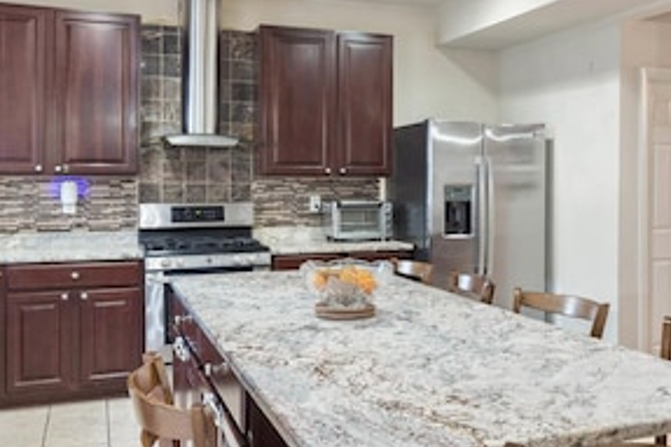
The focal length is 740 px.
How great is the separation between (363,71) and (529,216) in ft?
5.34

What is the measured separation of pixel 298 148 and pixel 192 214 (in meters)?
0.86

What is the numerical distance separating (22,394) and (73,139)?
1556 millimetres

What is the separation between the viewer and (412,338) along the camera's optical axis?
2222mm

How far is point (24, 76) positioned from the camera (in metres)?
4.75

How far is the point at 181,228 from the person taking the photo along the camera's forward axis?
528 centimetres

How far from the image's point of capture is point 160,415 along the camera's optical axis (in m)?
1.51

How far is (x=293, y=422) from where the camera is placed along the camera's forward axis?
150cm

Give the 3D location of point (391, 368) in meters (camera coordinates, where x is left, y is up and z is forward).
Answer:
(-0.15, -0.35, 1.87)

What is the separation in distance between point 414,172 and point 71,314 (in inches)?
95.3

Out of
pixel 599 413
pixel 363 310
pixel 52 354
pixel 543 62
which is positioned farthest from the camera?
pixel 543 62

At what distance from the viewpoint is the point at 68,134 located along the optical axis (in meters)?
4.88

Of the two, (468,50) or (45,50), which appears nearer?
(45,50)

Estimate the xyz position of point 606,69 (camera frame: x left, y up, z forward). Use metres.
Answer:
(-1.85, 1.05, 4.80)

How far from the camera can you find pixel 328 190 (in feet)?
19.0

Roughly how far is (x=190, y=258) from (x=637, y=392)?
3.42m

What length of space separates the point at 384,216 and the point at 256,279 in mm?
2227

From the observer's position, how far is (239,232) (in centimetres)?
542

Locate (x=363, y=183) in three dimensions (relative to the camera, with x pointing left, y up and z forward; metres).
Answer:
(-0.24, 0.32, 5.85)

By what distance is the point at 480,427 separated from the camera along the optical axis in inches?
56.2

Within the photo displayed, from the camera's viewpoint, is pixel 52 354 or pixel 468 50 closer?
pixel 52 354

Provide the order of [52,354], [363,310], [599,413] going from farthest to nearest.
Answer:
[52,354] → [363,310] → [599,413]

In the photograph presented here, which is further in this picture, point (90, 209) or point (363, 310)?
point (90, 209)
